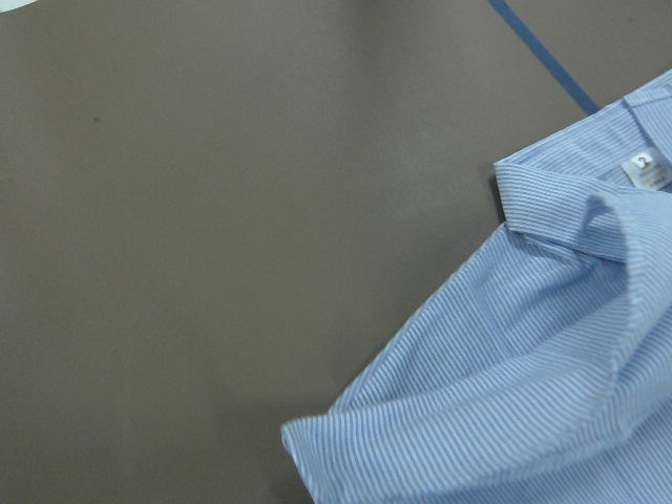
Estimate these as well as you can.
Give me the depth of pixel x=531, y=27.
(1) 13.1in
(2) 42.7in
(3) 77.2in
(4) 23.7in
(1)
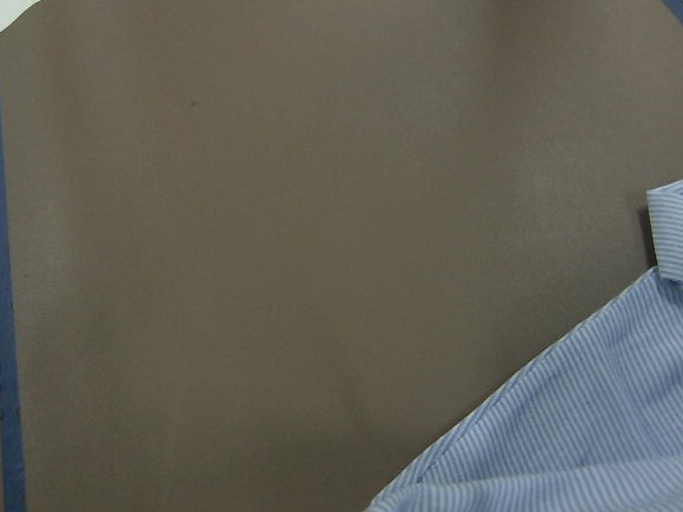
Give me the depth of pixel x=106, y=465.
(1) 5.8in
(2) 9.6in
(2)
